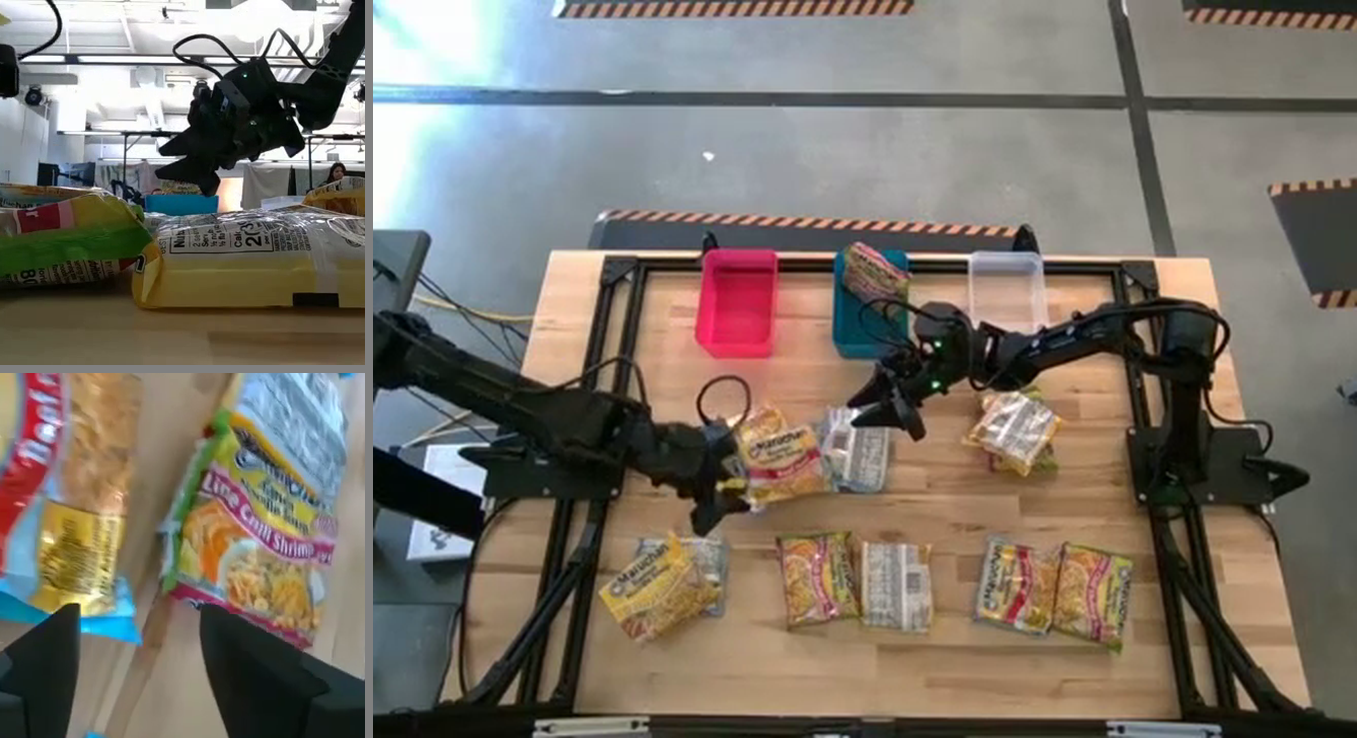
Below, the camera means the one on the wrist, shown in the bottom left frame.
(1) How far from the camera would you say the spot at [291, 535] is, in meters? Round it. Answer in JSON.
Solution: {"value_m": 0.25}
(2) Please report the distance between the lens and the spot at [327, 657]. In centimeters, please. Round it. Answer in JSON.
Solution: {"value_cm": 31}
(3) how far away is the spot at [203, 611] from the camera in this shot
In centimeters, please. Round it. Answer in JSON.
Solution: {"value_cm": 11}
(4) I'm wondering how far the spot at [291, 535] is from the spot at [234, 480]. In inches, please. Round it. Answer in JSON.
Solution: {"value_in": 2}
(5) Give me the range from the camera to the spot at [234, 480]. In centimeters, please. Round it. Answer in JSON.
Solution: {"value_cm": 22}
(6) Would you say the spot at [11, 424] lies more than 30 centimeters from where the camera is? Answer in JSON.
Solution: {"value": false}
